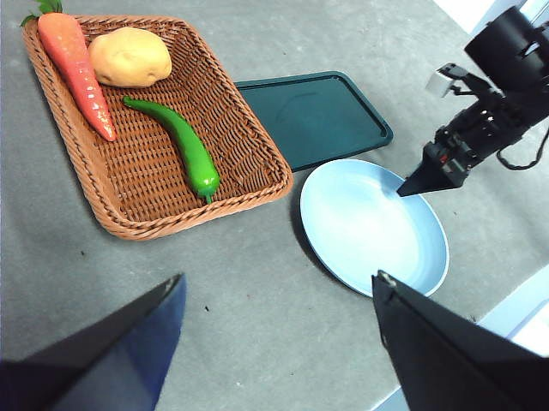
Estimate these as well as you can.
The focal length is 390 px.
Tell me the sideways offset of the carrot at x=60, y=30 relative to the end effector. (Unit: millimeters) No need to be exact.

223 mm to the left

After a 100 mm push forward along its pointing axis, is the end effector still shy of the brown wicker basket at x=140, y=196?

yes

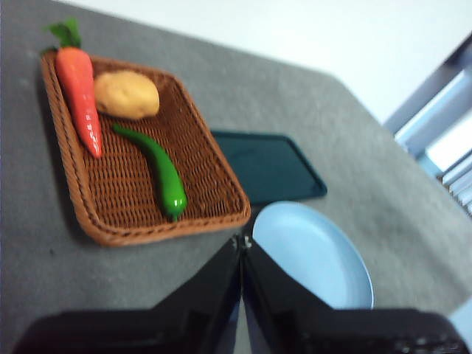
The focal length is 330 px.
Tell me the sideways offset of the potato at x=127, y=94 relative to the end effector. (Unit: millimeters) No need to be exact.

149 mm to the left

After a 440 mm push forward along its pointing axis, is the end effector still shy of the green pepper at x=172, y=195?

no

